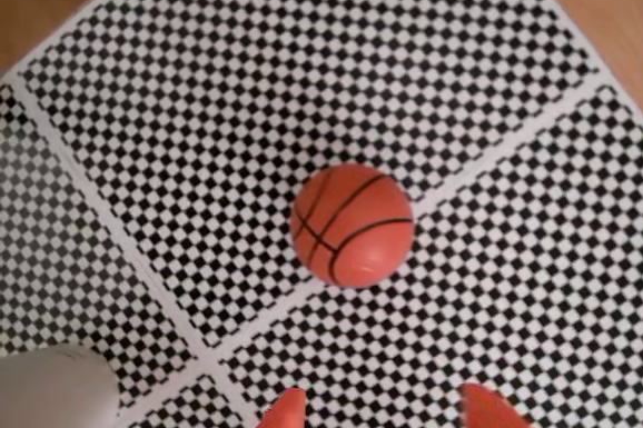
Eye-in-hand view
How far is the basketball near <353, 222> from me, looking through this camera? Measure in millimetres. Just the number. 170
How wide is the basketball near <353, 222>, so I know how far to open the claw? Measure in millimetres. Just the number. 58
